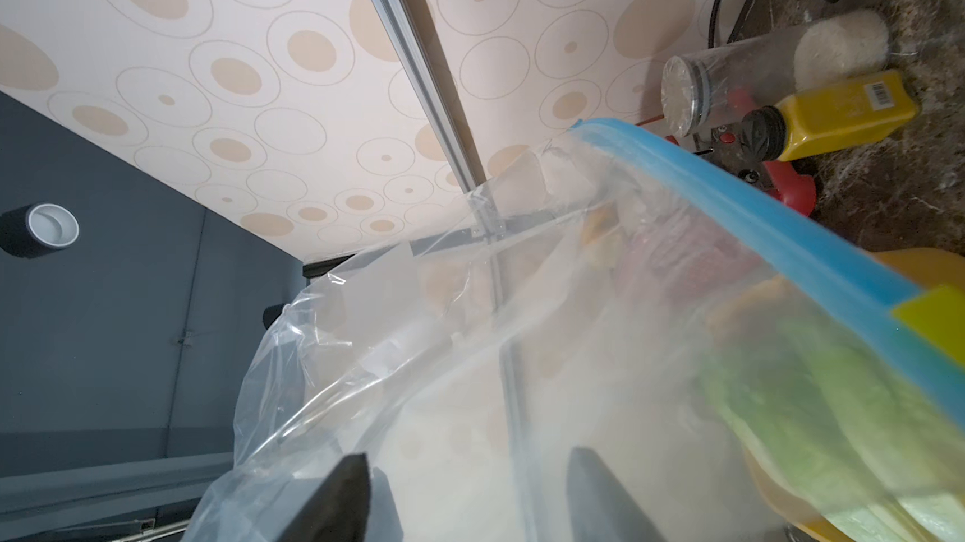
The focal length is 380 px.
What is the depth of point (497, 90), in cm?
59.1
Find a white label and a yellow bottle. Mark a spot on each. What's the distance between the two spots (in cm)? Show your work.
White label: pixel (877, 90), depth ≈ 29.6 cm
Yellow bottle: pixel (839, 115), depth ≈ 29.8 cm
Offset across the image ≈ 3.3 cm
Depth offset = 29.8 - 29.6 = 0.2 cm
Distance = √(offset across the image² + depth offset²) = √(3.3² + 0.2²) = 3.3 cm
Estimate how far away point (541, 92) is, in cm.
60.6
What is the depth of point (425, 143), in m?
0.670
